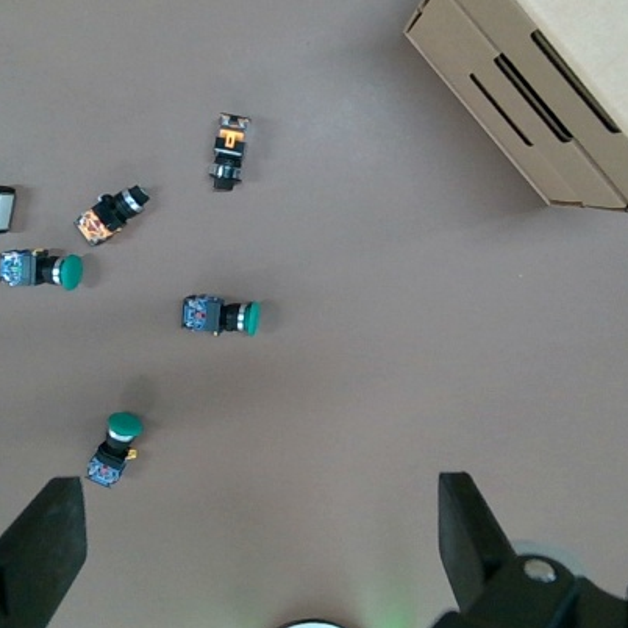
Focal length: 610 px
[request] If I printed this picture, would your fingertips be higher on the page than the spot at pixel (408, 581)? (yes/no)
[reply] yes
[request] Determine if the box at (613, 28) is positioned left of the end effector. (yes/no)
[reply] no
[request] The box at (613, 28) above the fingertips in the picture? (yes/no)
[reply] yes
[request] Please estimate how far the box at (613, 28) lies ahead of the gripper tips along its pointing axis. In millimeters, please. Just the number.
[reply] 240
